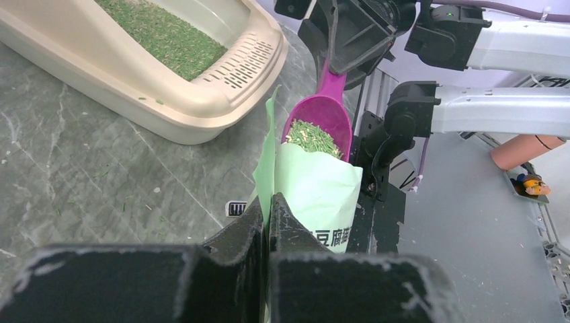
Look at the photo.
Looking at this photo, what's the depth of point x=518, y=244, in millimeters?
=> 590 millimeters.
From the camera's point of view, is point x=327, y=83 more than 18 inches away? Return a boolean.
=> False
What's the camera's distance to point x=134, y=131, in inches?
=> 14.3 inches.
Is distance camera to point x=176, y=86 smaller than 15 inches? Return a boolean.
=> True
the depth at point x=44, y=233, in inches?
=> 10.7 inches.
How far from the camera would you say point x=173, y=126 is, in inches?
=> 12.8 inches.
